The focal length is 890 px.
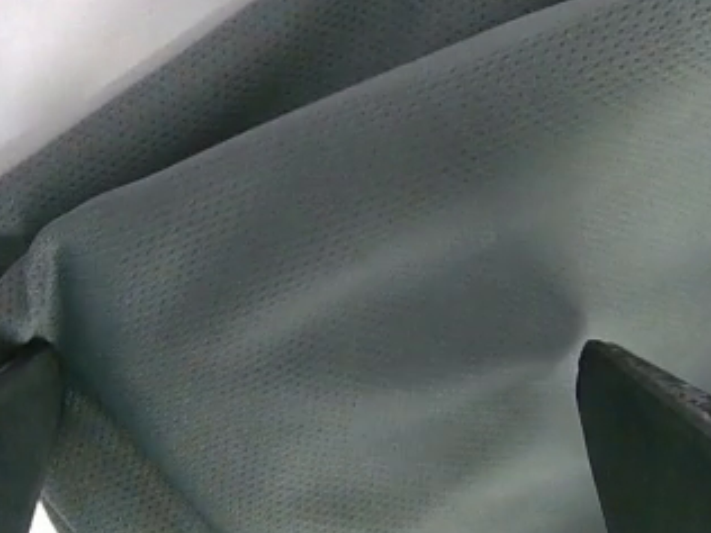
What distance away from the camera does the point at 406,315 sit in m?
0.15

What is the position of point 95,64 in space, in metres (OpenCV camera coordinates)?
(-0.036, -0.028, 0.120)

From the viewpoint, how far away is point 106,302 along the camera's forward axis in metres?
0.13

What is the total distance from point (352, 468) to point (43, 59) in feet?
0.28

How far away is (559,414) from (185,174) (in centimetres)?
9.1

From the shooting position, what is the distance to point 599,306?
0.16 metres

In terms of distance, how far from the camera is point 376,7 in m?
0.13

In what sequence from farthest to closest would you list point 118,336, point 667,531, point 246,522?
point 246,522 > point 118,336 > point 667,531

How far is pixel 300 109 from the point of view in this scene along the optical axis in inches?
4.99

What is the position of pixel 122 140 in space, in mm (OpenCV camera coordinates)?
(-34, -18, 127)

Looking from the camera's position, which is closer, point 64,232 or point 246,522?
point 64,232

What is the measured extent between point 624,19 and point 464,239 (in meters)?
0.04

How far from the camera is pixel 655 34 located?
12.8 centimetres

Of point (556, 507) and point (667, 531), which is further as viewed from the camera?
point (556, 507)

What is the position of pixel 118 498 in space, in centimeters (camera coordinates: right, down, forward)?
(-4.0, 3.9, 14.6)

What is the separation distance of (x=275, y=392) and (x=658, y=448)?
0.198 feet

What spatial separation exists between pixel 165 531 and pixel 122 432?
20 millimetres

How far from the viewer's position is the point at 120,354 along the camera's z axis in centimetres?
13.5

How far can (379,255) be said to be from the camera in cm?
13.6

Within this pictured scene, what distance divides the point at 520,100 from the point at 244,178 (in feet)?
0.14

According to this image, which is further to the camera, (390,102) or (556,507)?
(556,507)

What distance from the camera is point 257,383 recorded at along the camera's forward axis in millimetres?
143

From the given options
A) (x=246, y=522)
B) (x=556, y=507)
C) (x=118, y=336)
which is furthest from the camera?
(x=556, y=507)
